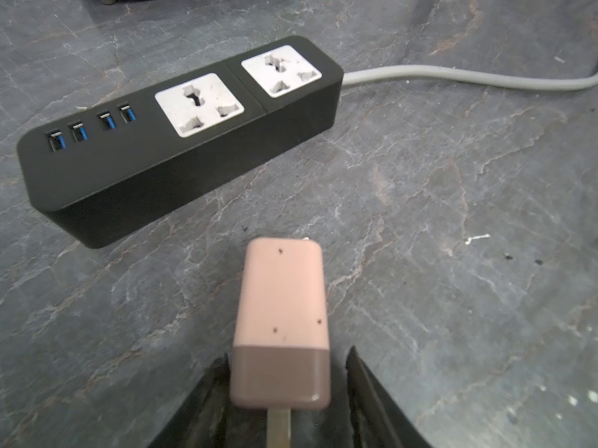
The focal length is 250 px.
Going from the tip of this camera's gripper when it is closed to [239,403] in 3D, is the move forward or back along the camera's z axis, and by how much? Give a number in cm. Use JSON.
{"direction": "back", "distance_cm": 3.3}

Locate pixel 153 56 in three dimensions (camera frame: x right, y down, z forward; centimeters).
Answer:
(-11.1, -12.0, 18.6)

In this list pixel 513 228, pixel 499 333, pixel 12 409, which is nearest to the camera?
pixel 12 409

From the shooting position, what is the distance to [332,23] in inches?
8.94

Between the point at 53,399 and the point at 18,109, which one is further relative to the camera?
the point at 18,109

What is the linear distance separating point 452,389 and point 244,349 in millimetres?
89

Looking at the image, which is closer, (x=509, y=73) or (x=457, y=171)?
(x=457, y=171)

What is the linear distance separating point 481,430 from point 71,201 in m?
0.177

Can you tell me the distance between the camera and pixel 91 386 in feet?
0.300

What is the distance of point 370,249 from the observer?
0.128m

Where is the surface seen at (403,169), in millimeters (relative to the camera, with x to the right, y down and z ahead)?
(62, -31, 155)

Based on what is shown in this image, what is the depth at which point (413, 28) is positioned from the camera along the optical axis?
23.3 centimetres

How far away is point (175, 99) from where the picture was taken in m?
0.123

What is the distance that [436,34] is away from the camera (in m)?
0.230

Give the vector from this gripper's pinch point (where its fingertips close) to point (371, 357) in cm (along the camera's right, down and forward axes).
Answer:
(3.5, 0.1, 1.1)

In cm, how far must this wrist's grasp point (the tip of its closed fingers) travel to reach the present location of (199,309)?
4.4

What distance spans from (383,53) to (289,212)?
0.164 metres

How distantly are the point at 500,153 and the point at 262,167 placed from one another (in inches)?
5.98

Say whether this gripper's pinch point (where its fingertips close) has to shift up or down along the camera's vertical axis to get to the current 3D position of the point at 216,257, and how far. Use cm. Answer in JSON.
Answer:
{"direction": "up", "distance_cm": 3.6}

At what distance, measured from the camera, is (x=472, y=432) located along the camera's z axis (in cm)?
9.7

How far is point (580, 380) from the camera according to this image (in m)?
0.110

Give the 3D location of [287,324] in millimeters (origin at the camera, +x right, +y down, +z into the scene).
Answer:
(-3, 27, 71)

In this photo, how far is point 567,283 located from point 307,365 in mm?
144

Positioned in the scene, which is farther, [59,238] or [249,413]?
[59,238]

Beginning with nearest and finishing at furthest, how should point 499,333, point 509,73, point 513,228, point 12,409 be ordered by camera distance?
point 12,409 < point 499,333 < point 513,228 < point 509,73

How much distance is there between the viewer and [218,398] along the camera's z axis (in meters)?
0.076
